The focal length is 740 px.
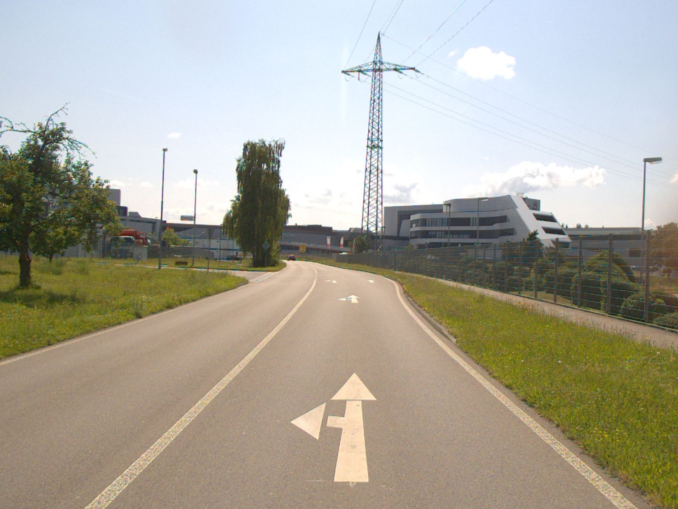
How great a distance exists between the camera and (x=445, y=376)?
9.84 meters

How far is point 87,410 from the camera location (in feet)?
25.1

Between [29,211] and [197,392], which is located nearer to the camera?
[197,392]

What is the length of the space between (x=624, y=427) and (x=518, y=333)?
24.3ft

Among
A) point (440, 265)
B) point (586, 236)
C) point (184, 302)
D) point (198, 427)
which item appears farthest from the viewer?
point (440, 265)

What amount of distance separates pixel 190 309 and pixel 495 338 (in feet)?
36.6

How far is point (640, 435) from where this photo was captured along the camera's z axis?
231 inches

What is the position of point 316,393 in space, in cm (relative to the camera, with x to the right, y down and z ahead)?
(-26, 152, 859)

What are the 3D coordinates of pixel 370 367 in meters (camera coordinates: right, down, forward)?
(0.45, 1.53, 10.59)

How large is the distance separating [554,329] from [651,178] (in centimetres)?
2681

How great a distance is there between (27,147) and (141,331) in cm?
1152

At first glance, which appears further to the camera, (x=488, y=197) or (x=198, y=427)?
(x=488, y=197)

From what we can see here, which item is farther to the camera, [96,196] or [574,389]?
[96,196]

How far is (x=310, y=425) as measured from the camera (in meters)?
6.94

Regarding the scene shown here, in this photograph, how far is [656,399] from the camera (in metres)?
7.31

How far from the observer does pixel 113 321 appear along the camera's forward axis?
655 inches

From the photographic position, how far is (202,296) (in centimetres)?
2724

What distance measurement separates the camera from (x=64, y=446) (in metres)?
6.19

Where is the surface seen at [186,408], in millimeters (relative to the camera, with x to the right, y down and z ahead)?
(-1563, 1507, 7759)

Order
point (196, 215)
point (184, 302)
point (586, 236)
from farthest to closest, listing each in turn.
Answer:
1. point (196, 215)
2. point (184, 302)
3. point (586, 236)

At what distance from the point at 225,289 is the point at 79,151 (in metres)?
9.60

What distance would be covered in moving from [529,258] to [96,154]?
1616cm

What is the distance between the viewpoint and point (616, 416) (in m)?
6.73
